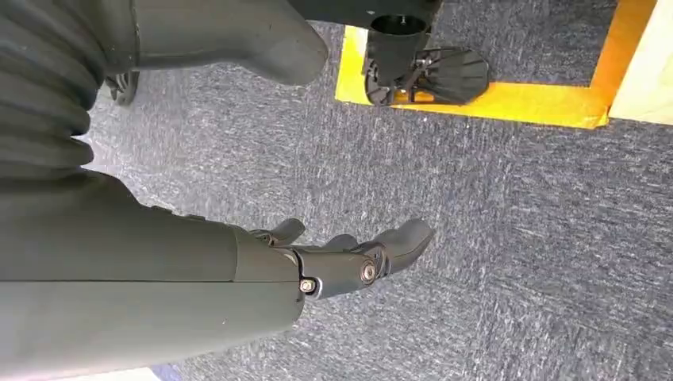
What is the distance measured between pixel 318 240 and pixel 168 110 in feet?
2.743

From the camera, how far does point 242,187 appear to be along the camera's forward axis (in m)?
1.060

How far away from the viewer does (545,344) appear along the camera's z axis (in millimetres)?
599

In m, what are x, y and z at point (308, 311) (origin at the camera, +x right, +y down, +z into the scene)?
(-0.078, 0.323, 0.934)

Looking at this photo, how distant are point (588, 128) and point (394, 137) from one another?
34.6 centimetres

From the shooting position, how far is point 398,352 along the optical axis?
30.50 inches

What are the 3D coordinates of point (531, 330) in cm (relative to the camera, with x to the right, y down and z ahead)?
(34.9, 24.8, 61.2)

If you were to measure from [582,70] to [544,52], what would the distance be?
6.6 cm

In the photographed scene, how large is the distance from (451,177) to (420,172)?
2.64 inches

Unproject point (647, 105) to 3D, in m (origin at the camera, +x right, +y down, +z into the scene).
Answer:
(0.361, -0.101, 0.395)

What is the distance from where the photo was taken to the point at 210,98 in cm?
113.3

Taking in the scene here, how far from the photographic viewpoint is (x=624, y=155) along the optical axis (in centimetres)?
52.1

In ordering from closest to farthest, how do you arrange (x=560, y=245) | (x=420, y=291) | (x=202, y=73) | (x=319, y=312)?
(x=560, y=245) < (x=420, y=291) < (x=319, y=312) < (x=202, y=73)

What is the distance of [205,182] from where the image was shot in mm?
1177

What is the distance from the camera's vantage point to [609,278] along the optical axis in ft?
1.771

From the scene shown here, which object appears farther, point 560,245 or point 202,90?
point 202,90

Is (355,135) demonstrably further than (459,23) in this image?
Yes

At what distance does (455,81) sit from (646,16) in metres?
0.276

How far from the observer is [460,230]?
676 mm

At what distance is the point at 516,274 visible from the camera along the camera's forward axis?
621 millimetres

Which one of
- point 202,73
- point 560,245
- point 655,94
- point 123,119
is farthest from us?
point 123,119

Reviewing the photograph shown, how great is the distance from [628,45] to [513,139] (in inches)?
7.98

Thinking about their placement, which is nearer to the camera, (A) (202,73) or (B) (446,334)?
(B) (446,334)
